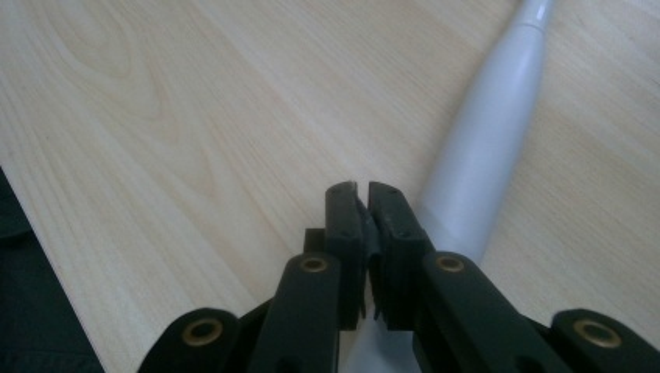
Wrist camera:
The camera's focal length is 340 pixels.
From this vantage point, how far off is the toothbrush located at (487, 146)?
Approx. 0.123 meters.
Checking: how far is the spot at (519, 129) from my camera right now?
Approx. 0.127 meters.
Which sits closer to the camera, the spot at (631, 16) or the spot at (558, 244), in this frame?
The spot at (558, 244).
Looking at this photo, what's the depth of the spot at (145, 170)?
Approx. 0.138 meters.
